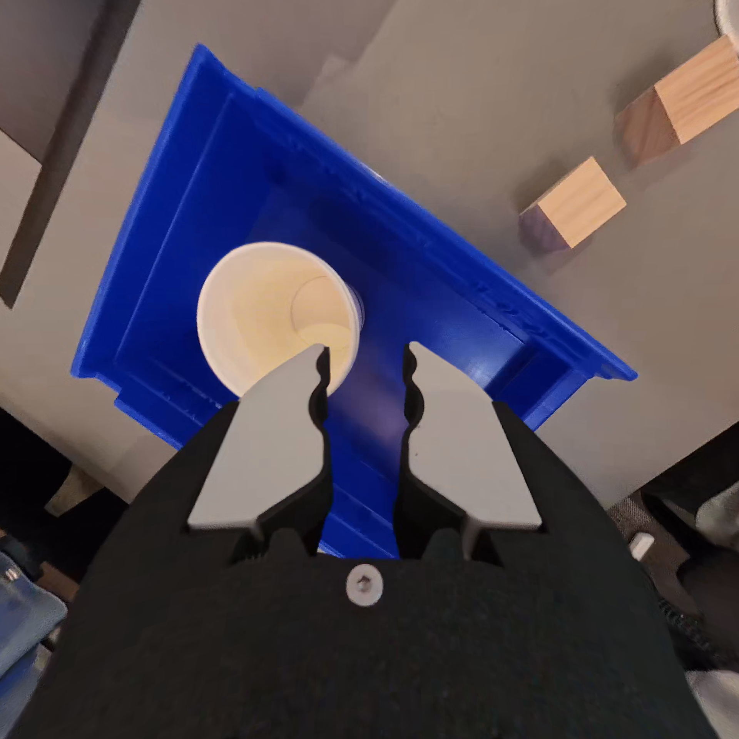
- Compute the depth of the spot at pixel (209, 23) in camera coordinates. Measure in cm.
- 23.5 centimetres.
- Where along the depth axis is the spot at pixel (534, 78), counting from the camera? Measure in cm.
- 21.8 centimetres.
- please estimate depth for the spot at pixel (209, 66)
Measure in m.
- 0.157 metres.
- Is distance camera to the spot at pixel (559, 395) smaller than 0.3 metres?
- Yes.
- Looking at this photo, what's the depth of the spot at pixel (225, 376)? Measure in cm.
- 17.3 centimetres.
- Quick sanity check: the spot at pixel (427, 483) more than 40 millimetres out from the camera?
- Yes.
